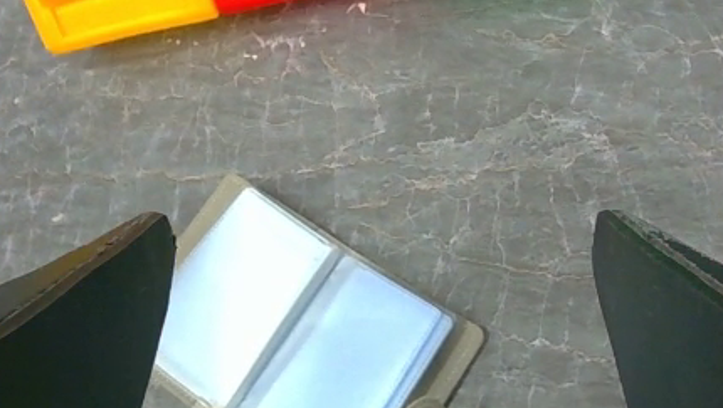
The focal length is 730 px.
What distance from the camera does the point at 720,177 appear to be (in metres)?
0.327

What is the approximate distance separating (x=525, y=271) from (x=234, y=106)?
0.198 metres

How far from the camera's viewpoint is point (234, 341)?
0.353m

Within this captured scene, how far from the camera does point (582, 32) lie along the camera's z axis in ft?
1.238

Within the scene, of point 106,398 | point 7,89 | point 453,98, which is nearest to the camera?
point 106,398

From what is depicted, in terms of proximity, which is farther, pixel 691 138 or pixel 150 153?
pixel 150 153

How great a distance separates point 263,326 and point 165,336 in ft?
0.150

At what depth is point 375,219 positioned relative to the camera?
1.223 ft

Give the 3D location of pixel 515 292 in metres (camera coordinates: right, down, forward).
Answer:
(0.071, 0.041, 0.337)

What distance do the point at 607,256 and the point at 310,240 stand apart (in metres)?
0.234

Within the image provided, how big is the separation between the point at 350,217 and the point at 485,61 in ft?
0.368

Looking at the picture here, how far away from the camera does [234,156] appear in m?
0.416

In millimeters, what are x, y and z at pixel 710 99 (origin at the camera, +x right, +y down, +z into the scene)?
(169, -50, 342)

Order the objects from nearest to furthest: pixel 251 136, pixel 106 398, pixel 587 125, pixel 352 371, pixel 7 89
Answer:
pixel 106 398, pixel 352 371, pixel 587 125, pixel 251 136, pixel 7 89

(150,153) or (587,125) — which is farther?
(150,153)

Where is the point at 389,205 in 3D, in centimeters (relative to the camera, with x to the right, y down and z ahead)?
(1.5, 0.0, 37.4)

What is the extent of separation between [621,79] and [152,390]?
0.931 ft

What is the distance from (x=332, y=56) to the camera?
423 mm

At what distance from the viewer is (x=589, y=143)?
0.353 metres

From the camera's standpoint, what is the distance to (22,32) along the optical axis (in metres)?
0.518

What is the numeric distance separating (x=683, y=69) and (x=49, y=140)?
37.8 centimetres

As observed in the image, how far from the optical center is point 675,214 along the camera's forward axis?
1.072 ft

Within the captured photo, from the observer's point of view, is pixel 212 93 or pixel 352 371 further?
pixel 212 93
